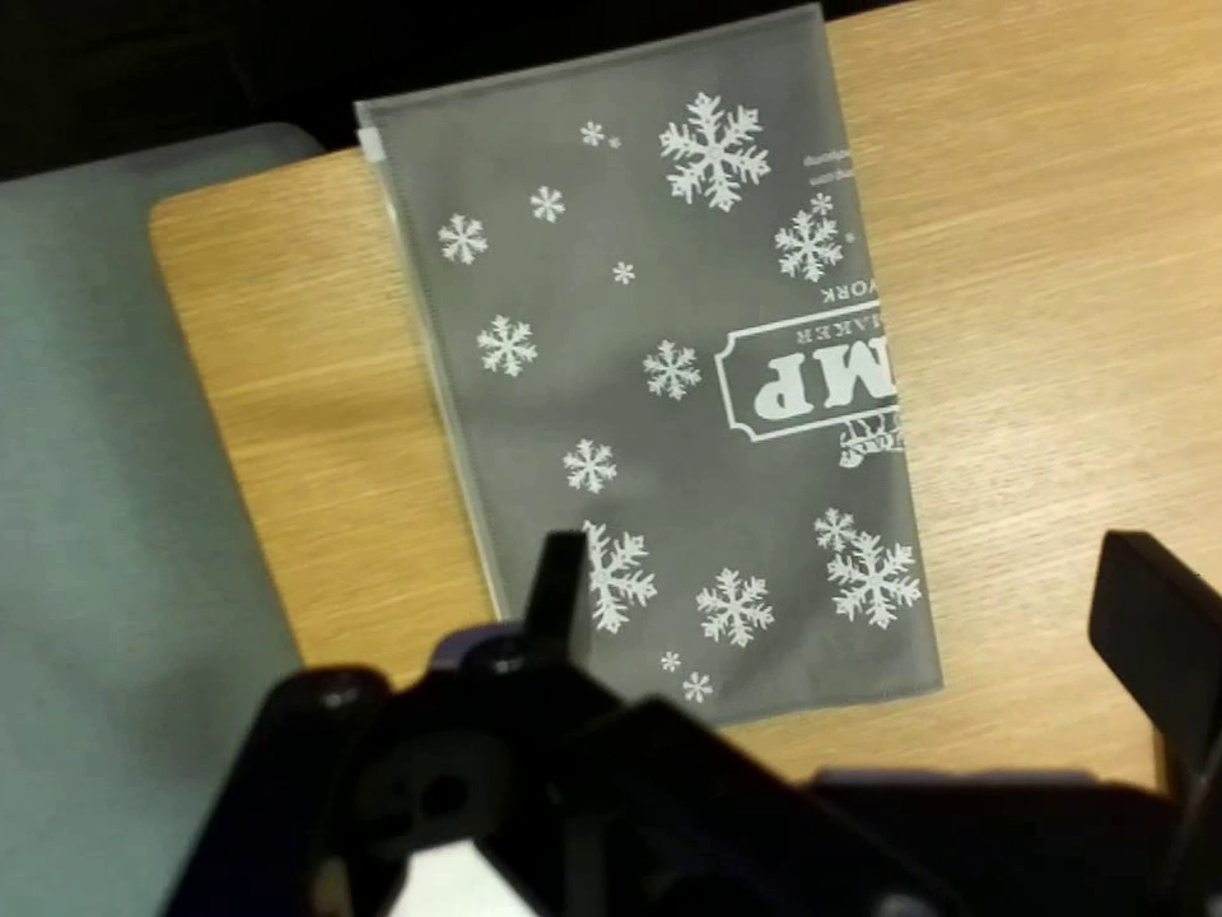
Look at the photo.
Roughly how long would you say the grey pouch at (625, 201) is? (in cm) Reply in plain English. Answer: Measured along its longest side, the grey pouch at (625, 201) is about 26.7 centimeters.
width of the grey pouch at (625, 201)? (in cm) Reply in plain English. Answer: Measured across, the grey pouch at (625, 201) comes to 17.6 centimeters.
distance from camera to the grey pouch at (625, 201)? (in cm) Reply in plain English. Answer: In this image, the depth of the grey pouch at (625, 201) is roughly 35.5 centimeters.
